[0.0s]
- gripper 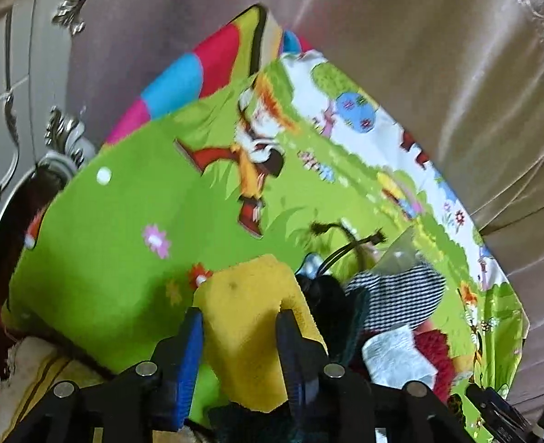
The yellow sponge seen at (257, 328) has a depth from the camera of twelve centimetres.
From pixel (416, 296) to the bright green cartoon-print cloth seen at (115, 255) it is twenty-four centimetres.
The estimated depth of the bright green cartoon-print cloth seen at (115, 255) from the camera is fifteen centimetres.
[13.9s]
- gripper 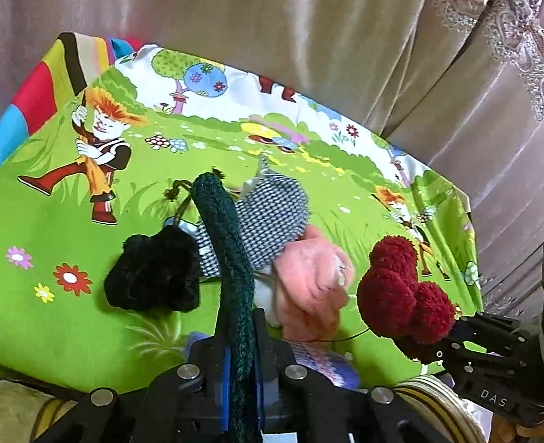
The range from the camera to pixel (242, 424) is eight centimetres.
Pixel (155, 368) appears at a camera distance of eighteen centimetres.
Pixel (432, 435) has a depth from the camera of five centimetres.
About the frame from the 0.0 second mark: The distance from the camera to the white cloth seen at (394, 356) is seventeen centimetres.
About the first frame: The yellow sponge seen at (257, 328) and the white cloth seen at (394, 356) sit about twelve centimetres from each other.
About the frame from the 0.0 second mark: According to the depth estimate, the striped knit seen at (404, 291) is twenty-three centimetres from the camera.
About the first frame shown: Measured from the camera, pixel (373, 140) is fifty-eight centimetres away.
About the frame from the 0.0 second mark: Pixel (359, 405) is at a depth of six centimetres.
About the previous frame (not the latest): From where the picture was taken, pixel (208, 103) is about twenty-five centimetres away.
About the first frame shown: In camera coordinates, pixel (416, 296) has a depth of twenty-two centimetres.
